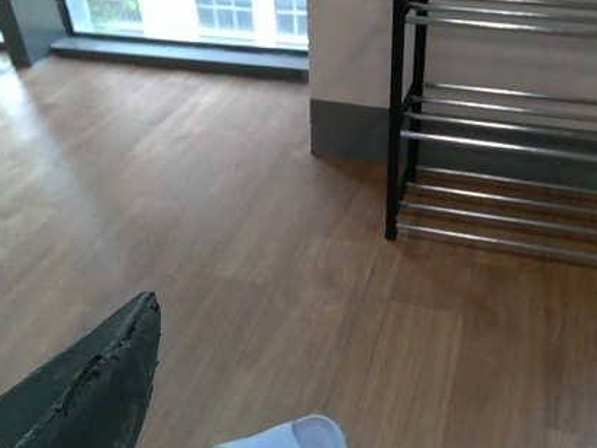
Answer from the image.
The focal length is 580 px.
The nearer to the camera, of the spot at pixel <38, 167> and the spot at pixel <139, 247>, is the spot at pixel <139, 247>.
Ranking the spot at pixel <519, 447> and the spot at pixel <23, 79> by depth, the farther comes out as the spot at pixel <23, 79>.
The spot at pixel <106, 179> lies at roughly one thousand one hundred twenty-three millimetres from the camera.
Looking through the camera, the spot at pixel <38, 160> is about one thousand two hundred two millimetres away.
